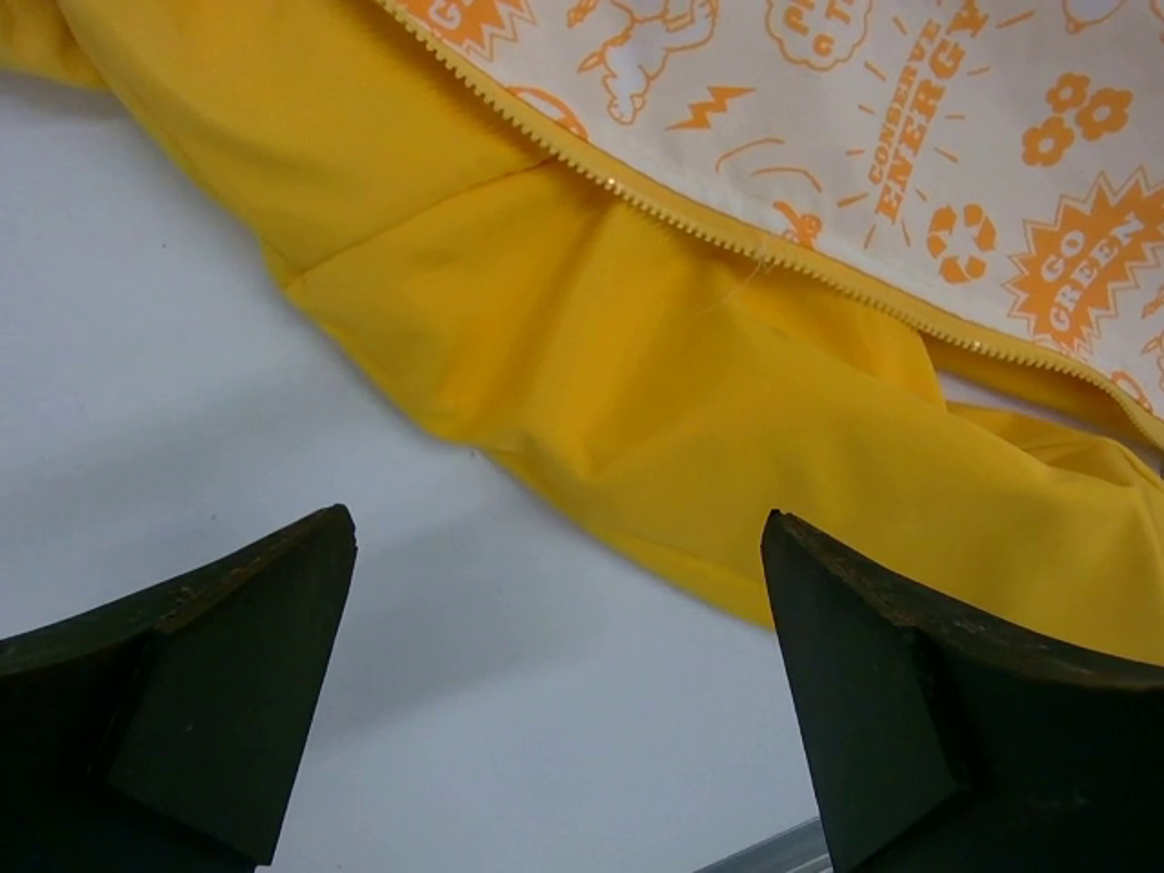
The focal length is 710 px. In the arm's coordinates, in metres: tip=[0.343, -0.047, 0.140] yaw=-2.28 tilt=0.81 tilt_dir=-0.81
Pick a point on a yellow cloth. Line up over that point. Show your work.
Yellow cloth: at (692, 382)
Where the gripper would land: (540, 471)
Gap right in the picture ≈ 0.051 m
Gap up in the picture ≈ 0.030 m
Picture right, in the arm's axes = (cos(yaw), sin(yaw)) = (cos(-2.28), sin(-2.28)) = (-0.651, -0.759)
Picture up, in the arm's axes = (-sin(yaw), cos(yaw)) = (0.759, -0.651)
Move = gap right × picture right + gap up × picture up = 0.051 × (-0.651, -0.759) + 0.030 × (0.759, -0.651) = (-0.010, -0.058) m
Goal = tip + move = (0.343, -0.047) + (-0.010, -0.058) = (0.333, -0.105) m
Distance to move = √((-0.010)² + (-0.058)²) = 0.059 m
Lined up before the move (within 0.02 m)? 0.059 ≥ 0.02, so no
